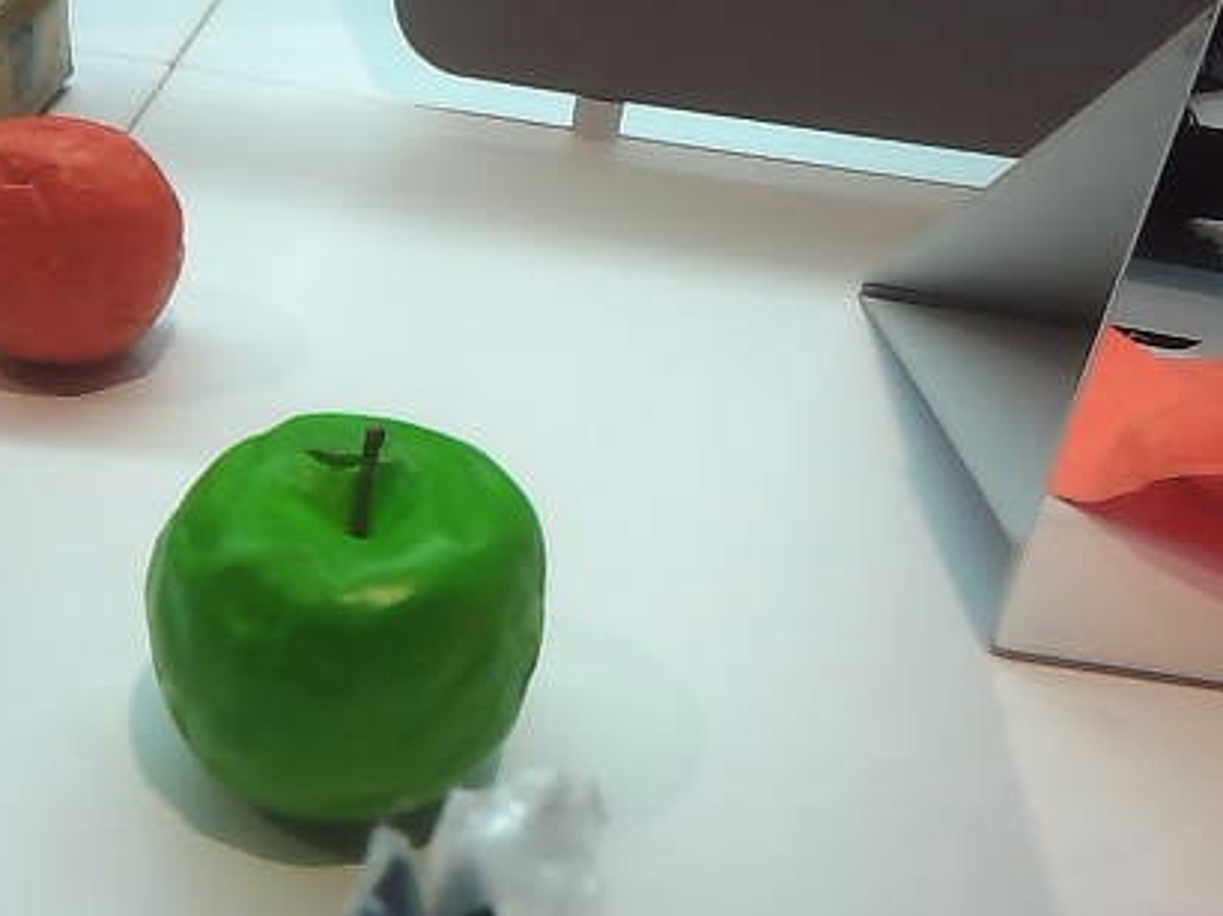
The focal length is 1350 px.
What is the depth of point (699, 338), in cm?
49.3
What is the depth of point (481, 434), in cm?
41.7
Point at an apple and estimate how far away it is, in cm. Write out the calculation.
Position in the image: (350, 610)
Endpoints: (318, 826), (369, 417)
Size in the image = sqrt((369 - 318)^2 + (826 - 417)^2) = 412 px
Actual size: about 8.0 cm
Distance from the camera = focal length * actual size / size in the image = 1350 * 8.0 / 412 = 26.2 cm
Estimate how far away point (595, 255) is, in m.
0.540
